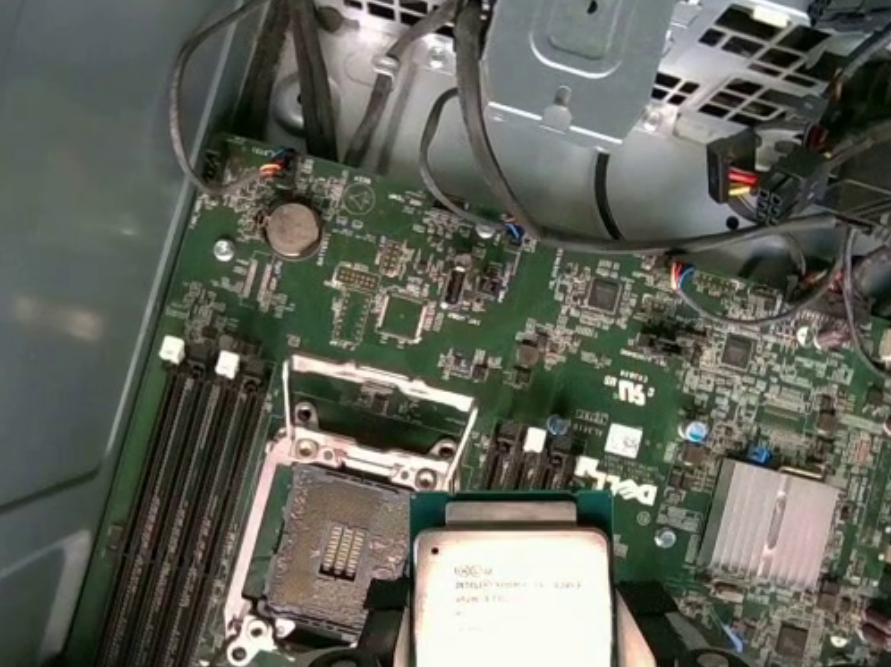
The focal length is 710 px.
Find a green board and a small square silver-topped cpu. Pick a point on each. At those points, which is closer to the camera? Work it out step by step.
Green board: at (365, 301), depth ≈ 27.4 cm
Small square silver-topped cpu: at (512, 601), depth ≈ 14.6 cm
Comparison: 14.6 < 27.4
Closer to the camera: small square silver-topped cpu
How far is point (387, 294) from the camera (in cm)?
27.4
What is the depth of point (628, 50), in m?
0.20
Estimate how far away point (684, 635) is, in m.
0.12
